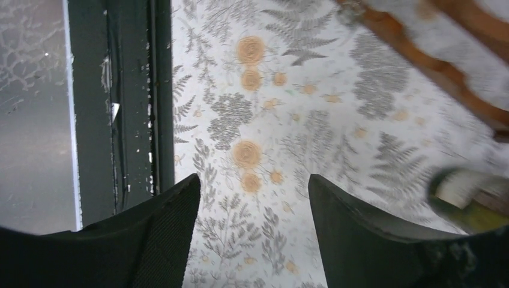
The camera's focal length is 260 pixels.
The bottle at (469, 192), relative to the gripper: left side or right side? right
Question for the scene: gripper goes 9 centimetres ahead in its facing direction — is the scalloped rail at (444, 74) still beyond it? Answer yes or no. yes
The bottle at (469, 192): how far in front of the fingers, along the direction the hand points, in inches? 2.4 inches
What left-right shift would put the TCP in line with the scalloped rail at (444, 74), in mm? right: 226 millimetres
